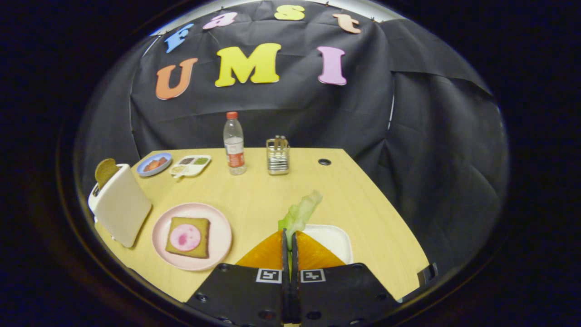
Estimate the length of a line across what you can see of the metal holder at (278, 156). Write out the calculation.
Real size ≈ 7.9 cm
Edges: (266, 155), (289, 154)
Apparent size = √((289 − 266)² + (155 − 154)²) = 23 px
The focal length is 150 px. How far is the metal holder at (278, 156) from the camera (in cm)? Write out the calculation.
Depth = focal length × real size ÷ apparent size = 150 × 7.9 ÷ 23 = 51.5 cm
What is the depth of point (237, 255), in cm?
21.3
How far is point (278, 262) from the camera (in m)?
0.078
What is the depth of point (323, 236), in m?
0.265
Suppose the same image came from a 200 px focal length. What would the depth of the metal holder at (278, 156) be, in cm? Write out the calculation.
Depth = focal length × real size ÷ apparent size = 200 × 7.9 ÷ 23 = 68.7 cm
